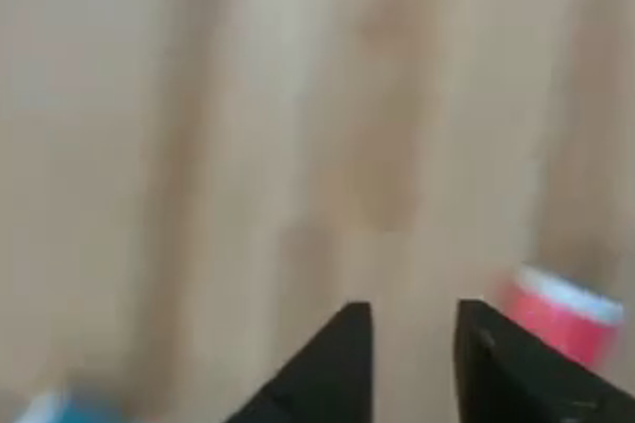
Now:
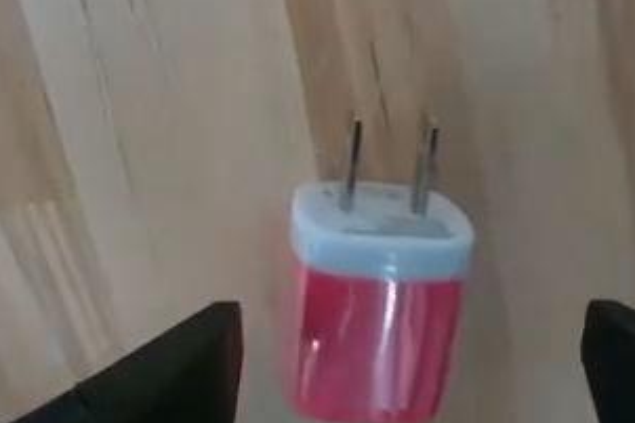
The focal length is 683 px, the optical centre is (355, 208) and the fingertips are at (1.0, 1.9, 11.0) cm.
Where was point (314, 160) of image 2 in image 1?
[529, 252]
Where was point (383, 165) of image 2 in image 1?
[557, 263]
